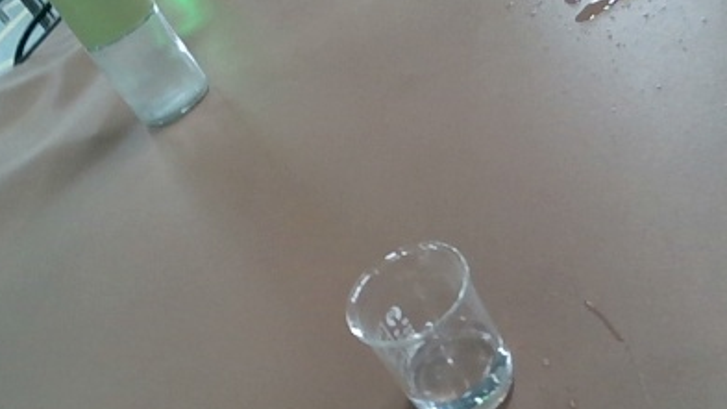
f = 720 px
**How wide must the gripper open to fit around the cup seen at (420, 350)? (in inches) Answer in JSON.**
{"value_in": 1.6}

**For this image, determine the depth of the cup seen at (420, 350). (in inches) Answer in JSON.**
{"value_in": 9.9}

**longest dimension the cup seen at (420, 350)
(in inches) Answer in JSON.**
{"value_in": 2.8}

